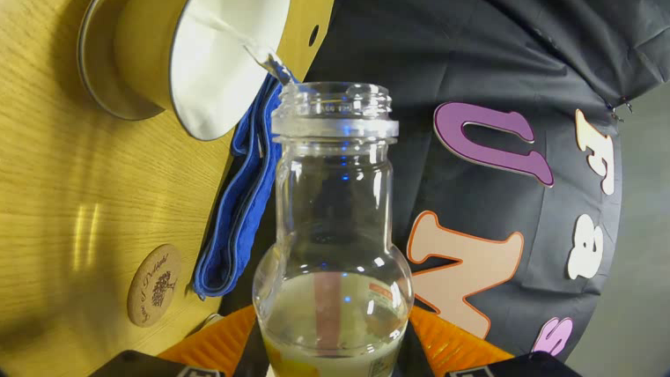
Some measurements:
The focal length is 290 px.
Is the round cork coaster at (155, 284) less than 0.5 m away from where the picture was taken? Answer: yes
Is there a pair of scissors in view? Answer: No, there isn't
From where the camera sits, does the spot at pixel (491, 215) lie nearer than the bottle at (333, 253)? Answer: no
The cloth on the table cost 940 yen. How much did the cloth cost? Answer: 940 yen
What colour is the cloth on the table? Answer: Blue
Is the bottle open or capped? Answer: Open
